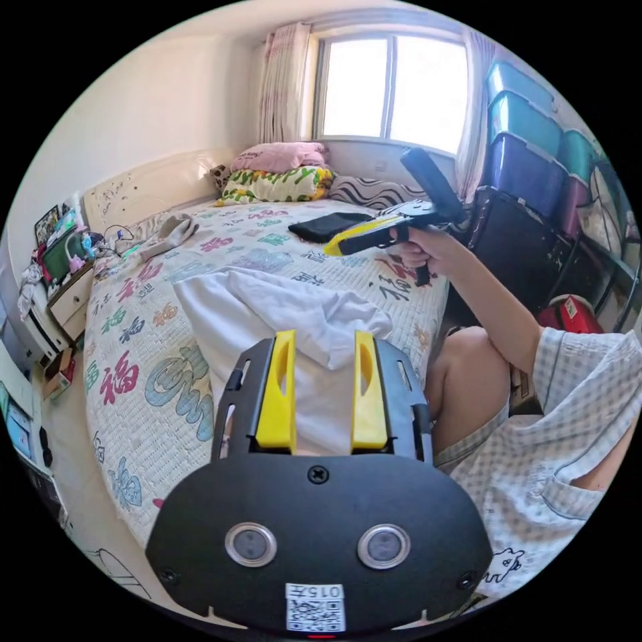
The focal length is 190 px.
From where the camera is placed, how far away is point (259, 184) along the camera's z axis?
1148 millimetres

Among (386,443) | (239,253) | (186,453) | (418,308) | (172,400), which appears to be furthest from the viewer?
(239,253)

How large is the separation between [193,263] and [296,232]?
1.206 ft

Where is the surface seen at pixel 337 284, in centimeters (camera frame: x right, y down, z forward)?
(2.9, -9.6, 41.7)

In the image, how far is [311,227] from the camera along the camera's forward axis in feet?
1.98

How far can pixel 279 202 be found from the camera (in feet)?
3.75

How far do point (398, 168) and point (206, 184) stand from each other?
186.4 cm

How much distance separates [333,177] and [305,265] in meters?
1.29

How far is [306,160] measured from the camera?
1.12m

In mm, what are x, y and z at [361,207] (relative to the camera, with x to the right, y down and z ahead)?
(252, -810, 1112)

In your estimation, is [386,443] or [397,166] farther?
[397,166]

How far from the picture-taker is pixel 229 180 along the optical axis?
1283 millimetres

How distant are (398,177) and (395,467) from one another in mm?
1755

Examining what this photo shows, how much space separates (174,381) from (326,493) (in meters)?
0.31

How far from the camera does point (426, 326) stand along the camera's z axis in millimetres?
353

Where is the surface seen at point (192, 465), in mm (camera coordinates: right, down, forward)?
(-158, 166, 153)

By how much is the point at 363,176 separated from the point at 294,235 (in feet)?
4.02

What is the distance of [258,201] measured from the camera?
3.793 feet

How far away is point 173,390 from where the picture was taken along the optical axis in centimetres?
22.3

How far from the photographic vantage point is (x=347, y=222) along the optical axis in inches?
25.83

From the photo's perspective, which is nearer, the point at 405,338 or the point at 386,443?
the point at 386,443

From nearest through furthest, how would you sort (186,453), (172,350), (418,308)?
(186,453)
(172,350)
(418,308)
